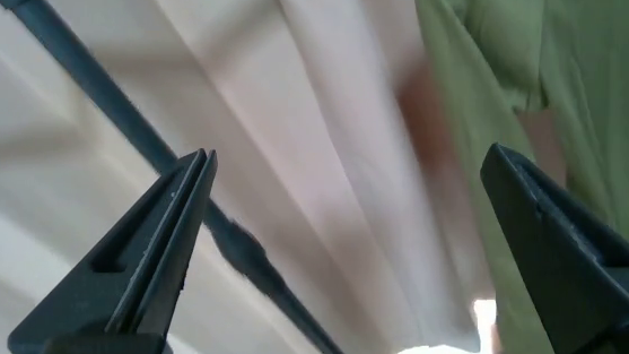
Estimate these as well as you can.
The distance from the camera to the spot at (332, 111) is 46 centimeters.
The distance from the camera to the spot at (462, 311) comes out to 77 centimeters.
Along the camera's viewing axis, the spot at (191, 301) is 54 centimeters out.
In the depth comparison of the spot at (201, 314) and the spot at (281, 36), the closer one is the spot at (281, 36).
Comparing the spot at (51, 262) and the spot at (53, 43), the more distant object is the spot at (51, 262).
